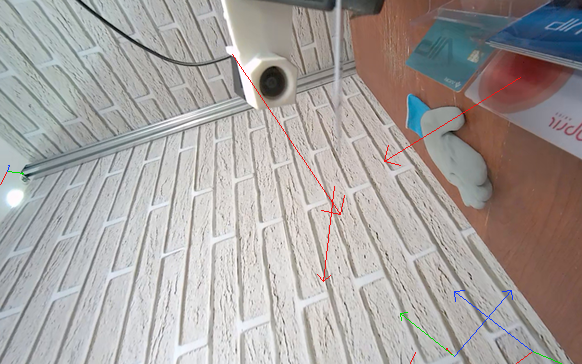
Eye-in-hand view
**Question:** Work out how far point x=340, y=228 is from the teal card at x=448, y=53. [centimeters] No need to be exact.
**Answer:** 40 cm.

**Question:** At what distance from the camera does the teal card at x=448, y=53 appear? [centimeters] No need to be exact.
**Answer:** 22 cm.

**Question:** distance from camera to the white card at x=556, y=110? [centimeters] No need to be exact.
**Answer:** 13 cm.

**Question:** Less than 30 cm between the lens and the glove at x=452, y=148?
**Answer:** No.

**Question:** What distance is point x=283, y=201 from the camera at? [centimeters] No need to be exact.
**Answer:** 65 cm.

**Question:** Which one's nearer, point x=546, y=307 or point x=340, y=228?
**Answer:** Point x=546, y=307.

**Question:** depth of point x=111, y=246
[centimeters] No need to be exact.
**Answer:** 70 cm.

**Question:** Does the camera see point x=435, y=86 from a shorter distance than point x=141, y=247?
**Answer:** Yes.

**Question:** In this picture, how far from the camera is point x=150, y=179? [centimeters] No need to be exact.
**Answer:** 82 cm.

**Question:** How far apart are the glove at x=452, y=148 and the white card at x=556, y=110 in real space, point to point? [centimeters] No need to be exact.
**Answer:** 31 cm.

